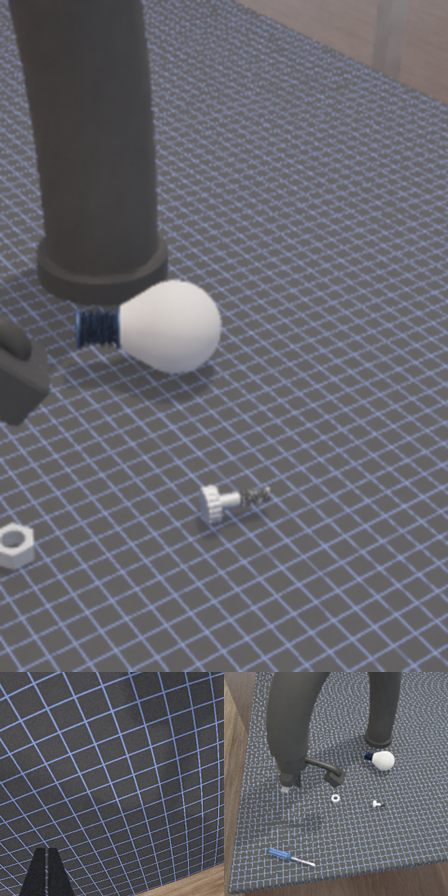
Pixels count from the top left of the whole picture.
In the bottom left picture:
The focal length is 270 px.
Operator: Compare the depth of the point at (37, 690) and the point at (201, 826). Which is farther? Answer in JSON.
Robot: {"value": "point at (201, 826)"}
Operator: How far is the point at (153, 847) from where the picture was taken in cm? A rough figure will do. Answer in JSON.
Robot: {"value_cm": 20}
Operator: How much distance separates the camera from the point at (102, 755) in cm? A rough figure will do. Answer in JSON.
Robot: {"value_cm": 14}
Operator: depth from camera for the point at (145, 861)
Measure in cm. A rough figure will do. Answer in JSON.
Robot: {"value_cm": 21}
Operator: Which is the more faraway one, the point at (66, 867) or the point at (184, 720)? Answer in JSON.
Robot: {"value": "point at (66, 867)"}
Operator: Judging from the image, how far is the point at (201, 826) from the point at (102, 755) in cm? A rough figure will do. Answer in JSON.
Robot: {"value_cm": 10}
Operator: how far the point at (153, 847) from the point at (66, 867)
Measure in cm. A rough figure will do. Answer in JSON.
Robot: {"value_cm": 7}
